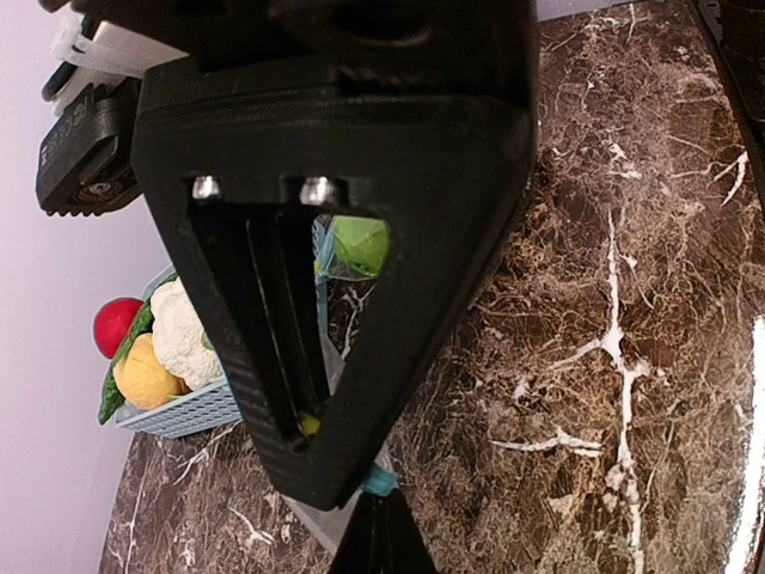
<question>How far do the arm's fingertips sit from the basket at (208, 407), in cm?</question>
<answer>approximately 30.7 centimeters</answer>
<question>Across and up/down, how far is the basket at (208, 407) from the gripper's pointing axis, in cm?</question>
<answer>left: 15.6 centimeters, then down: 15.6 centimeters</answer>
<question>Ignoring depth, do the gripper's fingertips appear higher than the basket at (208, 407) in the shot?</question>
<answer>no</answer>
